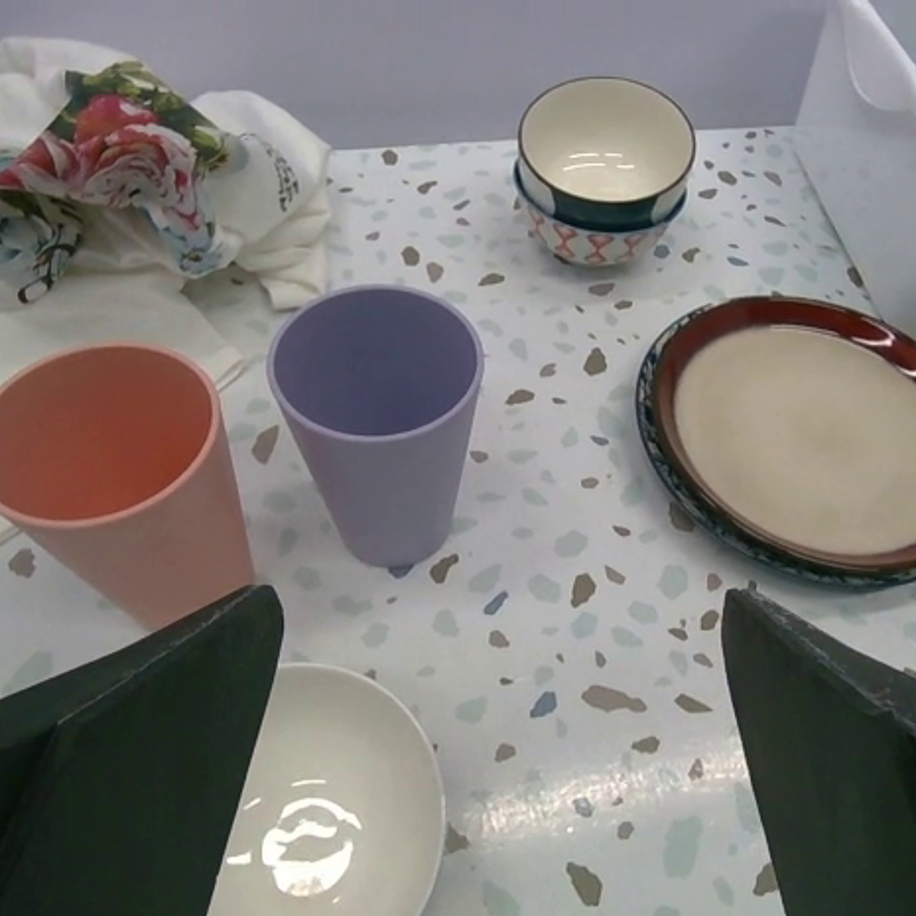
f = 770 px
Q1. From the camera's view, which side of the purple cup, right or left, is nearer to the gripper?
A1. right

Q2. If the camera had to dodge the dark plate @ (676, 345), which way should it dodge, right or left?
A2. left

